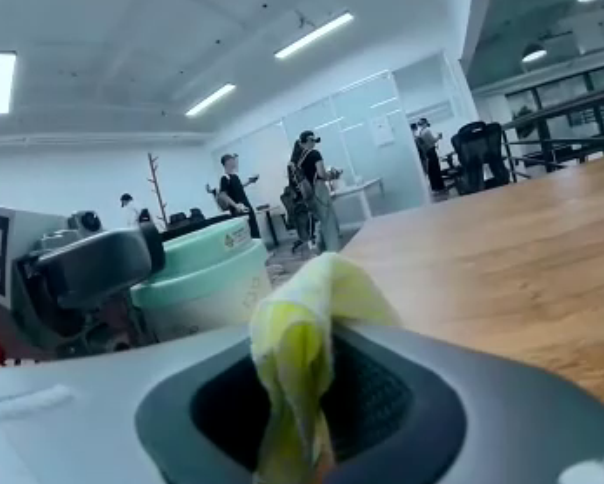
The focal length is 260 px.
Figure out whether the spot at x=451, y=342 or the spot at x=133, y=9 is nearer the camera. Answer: spot at x=451, y=342
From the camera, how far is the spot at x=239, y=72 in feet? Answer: 14.0
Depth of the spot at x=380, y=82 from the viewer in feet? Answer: 11.5
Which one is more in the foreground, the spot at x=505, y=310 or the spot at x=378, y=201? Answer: spot at x=505, y=310
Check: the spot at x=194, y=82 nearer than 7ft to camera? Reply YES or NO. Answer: NO
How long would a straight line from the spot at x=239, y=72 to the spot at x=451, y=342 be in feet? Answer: 17.7
